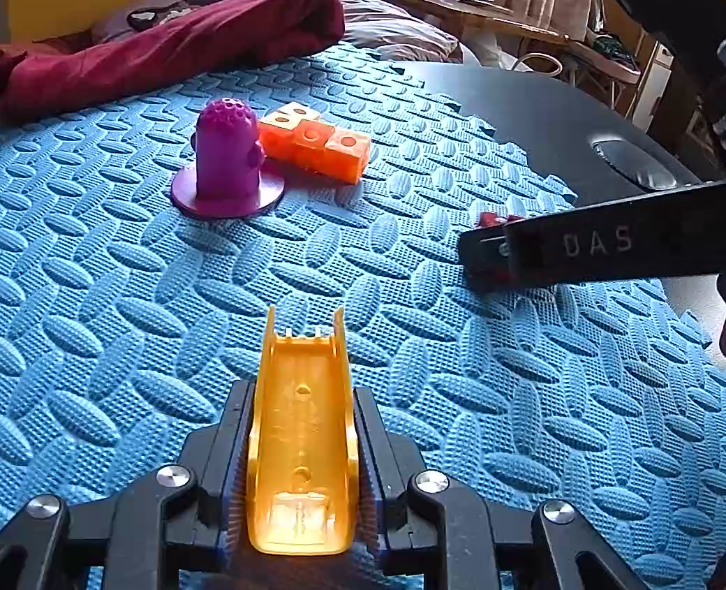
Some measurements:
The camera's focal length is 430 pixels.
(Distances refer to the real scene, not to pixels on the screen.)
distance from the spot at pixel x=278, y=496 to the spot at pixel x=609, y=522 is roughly 4.7 inches
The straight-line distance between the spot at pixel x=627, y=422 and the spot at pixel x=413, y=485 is 5.1 inches.
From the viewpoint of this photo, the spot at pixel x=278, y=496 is 3.6 inches away.
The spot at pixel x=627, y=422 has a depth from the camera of 6.0 inches.
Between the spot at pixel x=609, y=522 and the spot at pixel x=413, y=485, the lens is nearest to the spot at pixel x=413, y=485.
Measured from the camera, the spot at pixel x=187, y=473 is 2.9 inches away.
